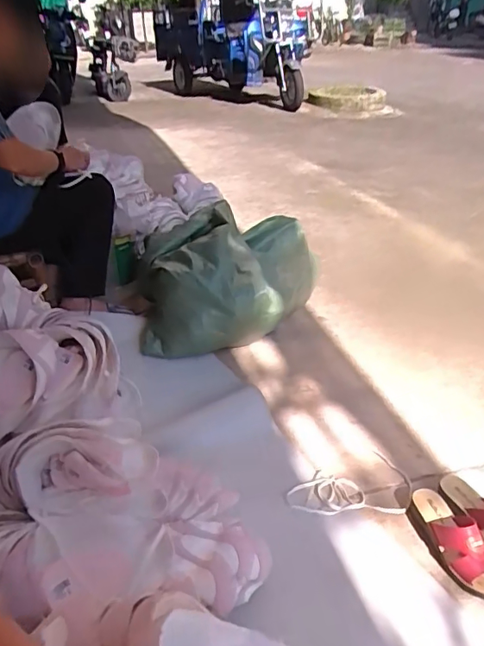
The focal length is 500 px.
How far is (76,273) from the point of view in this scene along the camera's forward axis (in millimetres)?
1486

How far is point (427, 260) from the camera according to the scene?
1970mm

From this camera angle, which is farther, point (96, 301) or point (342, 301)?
point (342, 301)

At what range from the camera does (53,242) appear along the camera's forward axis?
4.604 feet

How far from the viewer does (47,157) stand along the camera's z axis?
1242mm

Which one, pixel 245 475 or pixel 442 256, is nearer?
pixel 245 475

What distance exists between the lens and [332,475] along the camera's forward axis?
3.451 feet

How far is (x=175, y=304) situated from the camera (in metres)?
1.332

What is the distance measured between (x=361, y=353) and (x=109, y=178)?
0.920 metres

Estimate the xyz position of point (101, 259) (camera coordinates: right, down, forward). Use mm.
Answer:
(-414, -186, 1464)

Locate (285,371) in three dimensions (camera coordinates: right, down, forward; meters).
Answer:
(0.117, 0.133, 1.358)

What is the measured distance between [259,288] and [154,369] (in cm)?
36.1

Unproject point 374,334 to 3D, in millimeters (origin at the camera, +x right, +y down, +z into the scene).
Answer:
(406, 37, 1539)

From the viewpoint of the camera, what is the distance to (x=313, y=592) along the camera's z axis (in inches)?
33.22

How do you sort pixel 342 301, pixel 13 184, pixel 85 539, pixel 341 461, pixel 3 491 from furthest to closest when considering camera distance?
pixel 342 301 > pixel 13 184 > pixel 341 461 > pixel 3 491 > pixel 85 539

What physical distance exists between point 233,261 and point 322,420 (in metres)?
0.467

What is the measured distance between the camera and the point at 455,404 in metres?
1.275

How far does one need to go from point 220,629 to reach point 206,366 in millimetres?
925

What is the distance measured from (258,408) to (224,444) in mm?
134

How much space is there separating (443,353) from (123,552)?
1.099 m

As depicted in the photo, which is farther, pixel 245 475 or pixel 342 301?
pixel 342 301

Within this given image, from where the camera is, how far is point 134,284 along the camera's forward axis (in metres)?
1.610

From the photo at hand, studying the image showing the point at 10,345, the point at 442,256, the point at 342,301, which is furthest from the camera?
the point at 442,256
